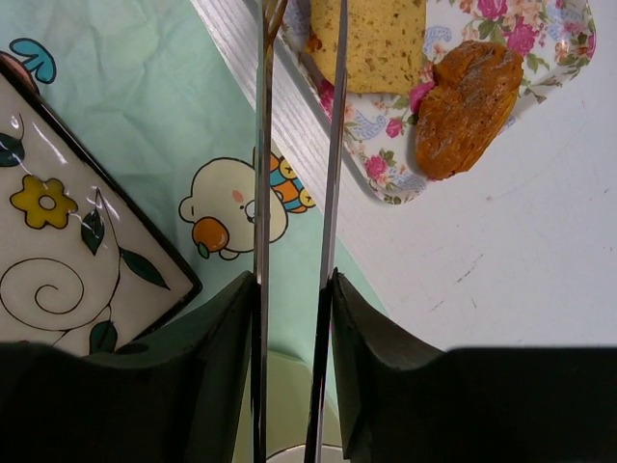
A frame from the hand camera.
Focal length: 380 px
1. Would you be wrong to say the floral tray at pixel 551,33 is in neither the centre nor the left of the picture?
No
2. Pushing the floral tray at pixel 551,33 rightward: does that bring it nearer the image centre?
No
